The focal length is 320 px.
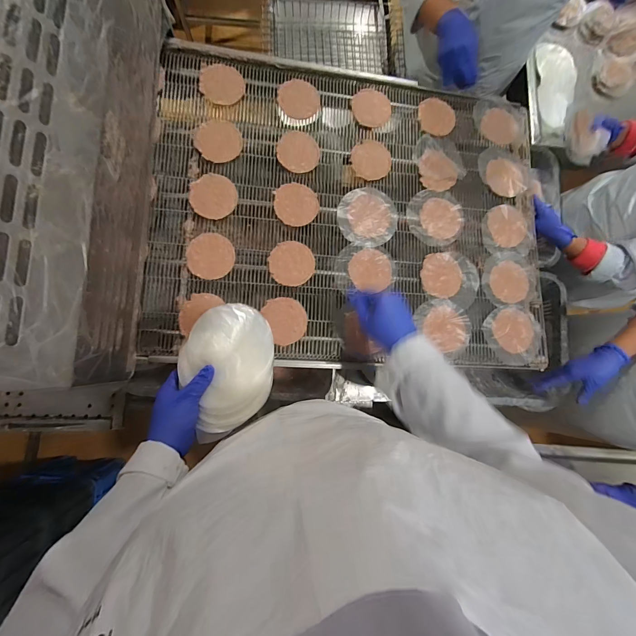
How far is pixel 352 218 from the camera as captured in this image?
634mm

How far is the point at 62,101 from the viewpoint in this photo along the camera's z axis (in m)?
0.358

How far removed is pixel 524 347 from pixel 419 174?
0.420m

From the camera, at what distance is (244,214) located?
608 mm

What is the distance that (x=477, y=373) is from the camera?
991 mm

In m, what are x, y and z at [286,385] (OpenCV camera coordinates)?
(-0.081, 0.171, 0.799)

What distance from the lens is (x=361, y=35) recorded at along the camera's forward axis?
1.082 metres

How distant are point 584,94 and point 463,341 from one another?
3.317 ft

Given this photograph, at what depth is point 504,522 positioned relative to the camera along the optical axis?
0.157 m

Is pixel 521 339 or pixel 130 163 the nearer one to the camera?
pixel 130 163

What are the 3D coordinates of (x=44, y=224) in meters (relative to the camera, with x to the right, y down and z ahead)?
(-0.294, -0.101, 0.339)

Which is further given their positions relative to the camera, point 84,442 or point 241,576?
point 84,442

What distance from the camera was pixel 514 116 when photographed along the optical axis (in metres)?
0.734

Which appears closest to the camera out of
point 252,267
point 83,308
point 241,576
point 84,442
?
point 241,576

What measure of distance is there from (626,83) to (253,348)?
155.0 centimetres

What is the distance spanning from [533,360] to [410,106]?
0.605 meters

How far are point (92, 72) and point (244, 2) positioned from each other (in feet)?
6.475

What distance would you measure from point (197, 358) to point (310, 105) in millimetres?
555

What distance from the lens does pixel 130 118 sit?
46.3cm

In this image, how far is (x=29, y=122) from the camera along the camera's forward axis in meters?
0.331

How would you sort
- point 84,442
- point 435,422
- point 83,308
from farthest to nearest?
point 84,442, point 435,422, point 83,308

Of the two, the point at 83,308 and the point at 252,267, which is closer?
the point at 83,308

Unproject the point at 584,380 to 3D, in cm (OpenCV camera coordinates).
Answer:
(63.2, 14.8, 74.8)
